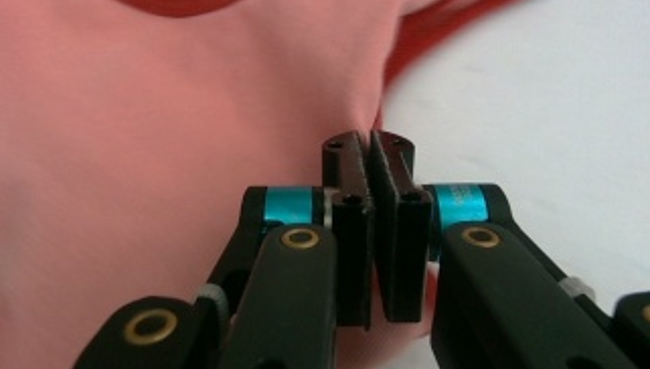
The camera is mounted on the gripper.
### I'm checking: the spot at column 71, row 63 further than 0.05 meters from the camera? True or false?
True.

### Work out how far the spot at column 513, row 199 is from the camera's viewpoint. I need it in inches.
4.9 inches.

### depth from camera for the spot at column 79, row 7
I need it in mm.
130 millimeters.

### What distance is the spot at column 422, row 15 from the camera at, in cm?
14.5 centimeters.

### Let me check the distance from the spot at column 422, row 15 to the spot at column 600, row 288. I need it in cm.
9.7 centimeters.

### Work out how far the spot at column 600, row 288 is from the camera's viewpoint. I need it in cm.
11.7 centimeters.

